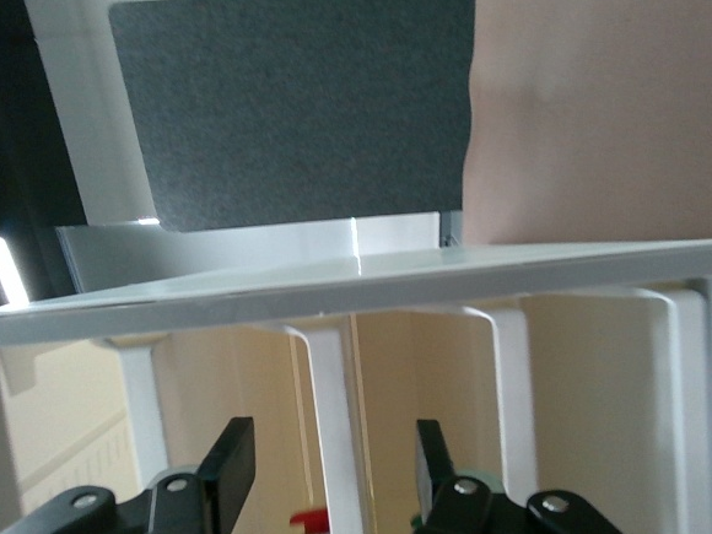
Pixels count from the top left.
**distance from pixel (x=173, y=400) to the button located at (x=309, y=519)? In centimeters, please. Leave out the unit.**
12.2

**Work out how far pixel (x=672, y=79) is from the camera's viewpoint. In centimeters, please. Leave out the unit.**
20.9

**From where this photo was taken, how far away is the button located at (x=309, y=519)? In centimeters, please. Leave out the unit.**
25.3

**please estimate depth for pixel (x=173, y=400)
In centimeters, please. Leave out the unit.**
17.9

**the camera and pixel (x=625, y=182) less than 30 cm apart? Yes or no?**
yes

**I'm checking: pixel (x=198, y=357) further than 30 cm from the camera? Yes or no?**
no

